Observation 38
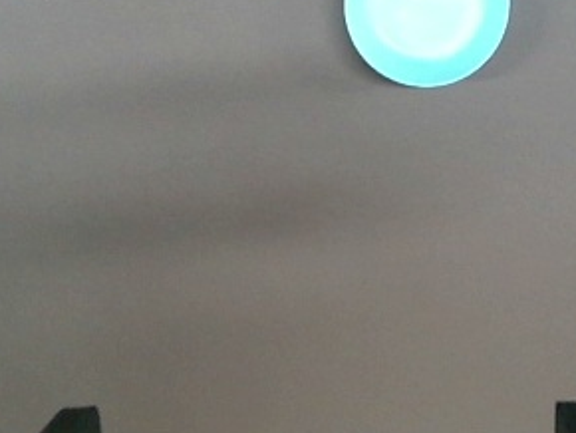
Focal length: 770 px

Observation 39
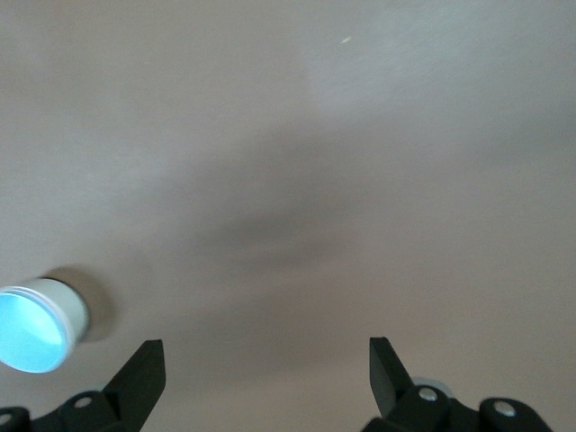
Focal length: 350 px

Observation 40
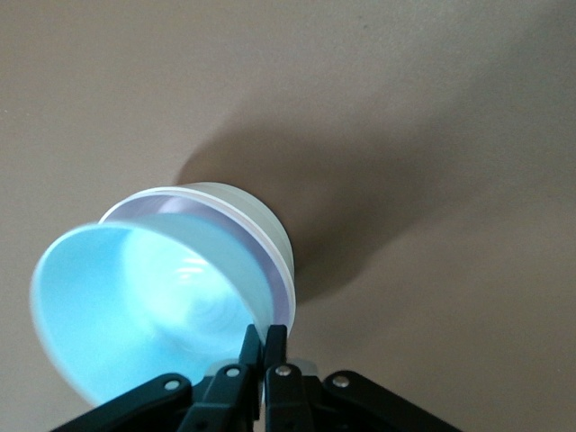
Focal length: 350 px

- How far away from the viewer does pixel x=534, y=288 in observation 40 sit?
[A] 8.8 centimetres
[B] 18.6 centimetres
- B
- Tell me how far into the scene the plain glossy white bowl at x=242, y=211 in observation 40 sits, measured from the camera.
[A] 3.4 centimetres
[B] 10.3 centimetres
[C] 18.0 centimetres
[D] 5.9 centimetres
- C
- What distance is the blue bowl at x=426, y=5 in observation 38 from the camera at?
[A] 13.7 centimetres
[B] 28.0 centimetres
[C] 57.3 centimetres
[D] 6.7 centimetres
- C
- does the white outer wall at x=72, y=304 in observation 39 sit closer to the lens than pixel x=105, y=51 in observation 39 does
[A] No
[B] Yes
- A
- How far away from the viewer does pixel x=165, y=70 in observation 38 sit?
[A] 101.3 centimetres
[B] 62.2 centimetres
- B
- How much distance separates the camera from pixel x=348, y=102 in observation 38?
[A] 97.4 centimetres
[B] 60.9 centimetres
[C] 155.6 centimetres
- B
